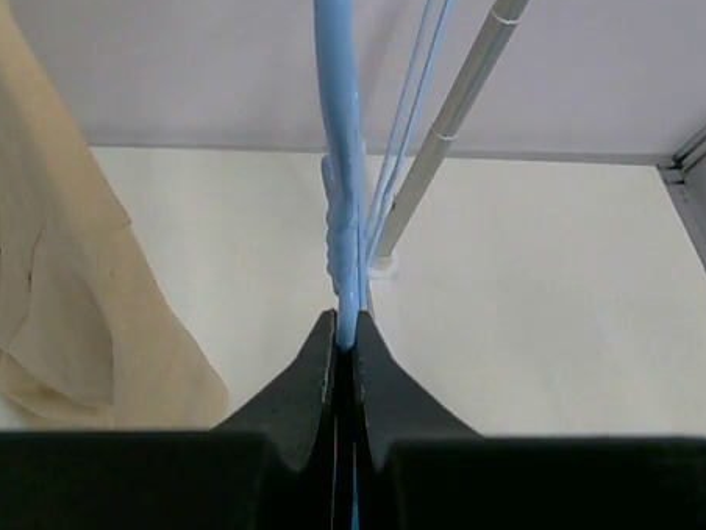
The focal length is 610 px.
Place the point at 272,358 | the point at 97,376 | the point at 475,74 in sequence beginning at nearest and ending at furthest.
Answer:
1. the point at 97,376
2. the point at 475,74
3. the point at 272,358

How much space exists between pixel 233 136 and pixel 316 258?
0.20 meters

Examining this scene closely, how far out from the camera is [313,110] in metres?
0.76

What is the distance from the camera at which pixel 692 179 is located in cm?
100.6

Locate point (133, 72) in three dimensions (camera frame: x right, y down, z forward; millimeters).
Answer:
(-240, -210, 657)

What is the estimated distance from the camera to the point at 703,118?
0.93m

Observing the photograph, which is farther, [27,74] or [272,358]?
[272,358]

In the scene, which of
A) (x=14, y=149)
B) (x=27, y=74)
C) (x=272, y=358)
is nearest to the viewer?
(x=27, y=74)

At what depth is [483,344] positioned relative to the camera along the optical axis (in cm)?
73.3

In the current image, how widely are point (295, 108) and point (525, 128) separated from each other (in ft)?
1.13

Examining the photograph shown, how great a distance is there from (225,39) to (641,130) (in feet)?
2.13

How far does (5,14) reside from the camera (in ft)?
0.83

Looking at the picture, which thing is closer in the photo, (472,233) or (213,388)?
(213,388)

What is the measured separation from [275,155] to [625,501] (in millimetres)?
786

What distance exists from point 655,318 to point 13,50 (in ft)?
2.65

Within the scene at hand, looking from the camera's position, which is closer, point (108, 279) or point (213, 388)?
point (108, 279)

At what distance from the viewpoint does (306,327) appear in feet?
2.25

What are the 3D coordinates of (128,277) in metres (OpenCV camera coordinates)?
(-0.101, 0.006, 0.275)

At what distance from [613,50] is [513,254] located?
28.7cm

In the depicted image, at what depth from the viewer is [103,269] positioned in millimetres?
269

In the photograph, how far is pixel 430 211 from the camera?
0.81m

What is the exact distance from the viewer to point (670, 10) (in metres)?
0.72

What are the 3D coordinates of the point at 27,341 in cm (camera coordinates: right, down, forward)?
(-20.5, 4.8, 38.3)
